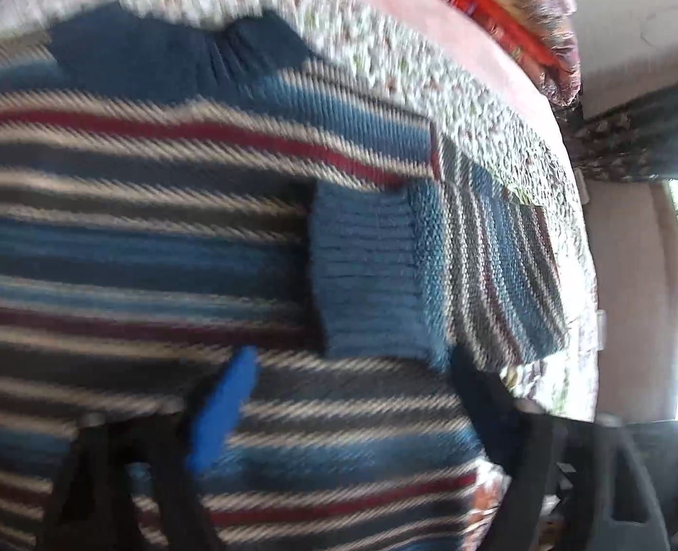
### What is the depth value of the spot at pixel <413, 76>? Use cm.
22.8 centimetres

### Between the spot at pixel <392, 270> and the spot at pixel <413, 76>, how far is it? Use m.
0.200 metres

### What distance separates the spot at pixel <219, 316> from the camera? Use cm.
12.0 centimetres

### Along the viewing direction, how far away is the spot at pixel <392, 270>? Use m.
0.158 metres

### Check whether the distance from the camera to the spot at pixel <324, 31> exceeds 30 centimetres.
no

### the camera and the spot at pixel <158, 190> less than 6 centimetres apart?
no

